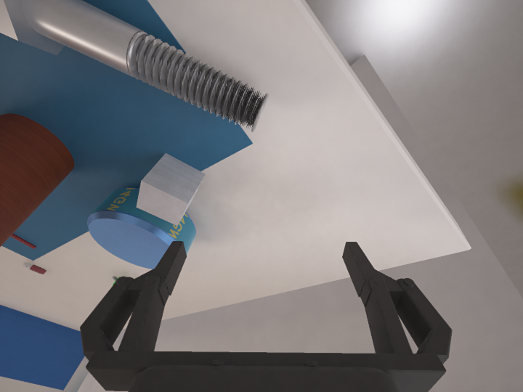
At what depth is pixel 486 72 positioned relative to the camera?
74.4 cm

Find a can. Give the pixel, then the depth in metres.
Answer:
[136, 230], 0.168 metres

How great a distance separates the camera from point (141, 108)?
13.4cm

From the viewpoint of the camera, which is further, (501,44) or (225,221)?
(501,44)

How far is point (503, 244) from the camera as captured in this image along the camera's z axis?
1.266 m

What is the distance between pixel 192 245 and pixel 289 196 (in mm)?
137

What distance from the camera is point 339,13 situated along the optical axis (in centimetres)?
70.9

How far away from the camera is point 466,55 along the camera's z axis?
2.374ft

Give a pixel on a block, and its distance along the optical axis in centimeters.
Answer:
(169, 189), 14.0 centimeters

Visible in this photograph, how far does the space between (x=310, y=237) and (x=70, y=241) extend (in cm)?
31.7

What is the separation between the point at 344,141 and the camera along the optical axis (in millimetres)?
126

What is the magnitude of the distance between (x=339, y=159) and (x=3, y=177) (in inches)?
7.99

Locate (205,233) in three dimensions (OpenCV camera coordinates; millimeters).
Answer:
(-56, 38, 220)

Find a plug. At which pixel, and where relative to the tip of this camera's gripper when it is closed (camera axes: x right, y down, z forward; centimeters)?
[35, 268], offset (-40.7, 9.4, 24.7)

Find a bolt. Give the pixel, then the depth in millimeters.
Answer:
(130,54), 90 millimeters

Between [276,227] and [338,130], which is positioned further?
[276,227]

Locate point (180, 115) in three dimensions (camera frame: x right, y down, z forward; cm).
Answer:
(-4.9, -4.9, 13.2)

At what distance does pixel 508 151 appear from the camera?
908 mm

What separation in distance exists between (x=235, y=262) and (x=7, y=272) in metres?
0.563

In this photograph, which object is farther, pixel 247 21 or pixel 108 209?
pixel 108 209

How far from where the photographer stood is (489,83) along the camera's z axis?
0.764 meters
